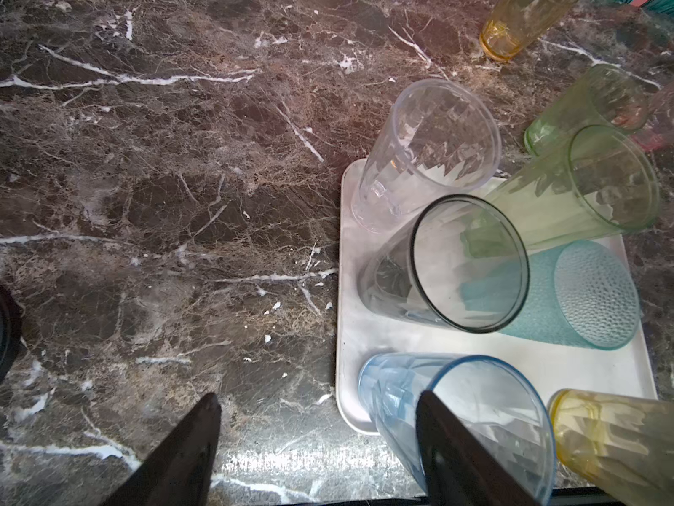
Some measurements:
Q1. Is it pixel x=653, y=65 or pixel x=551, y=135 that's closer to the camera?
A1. pixel x=551, y=135

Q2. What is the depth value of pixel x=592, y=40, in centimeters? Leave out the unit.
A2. 50.9

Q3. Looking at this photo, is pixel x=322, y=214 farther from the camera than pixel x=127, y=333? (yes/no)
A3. yes

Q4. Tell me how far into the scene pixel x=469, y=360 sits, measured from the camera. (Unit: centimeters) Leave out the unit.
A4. 17.1

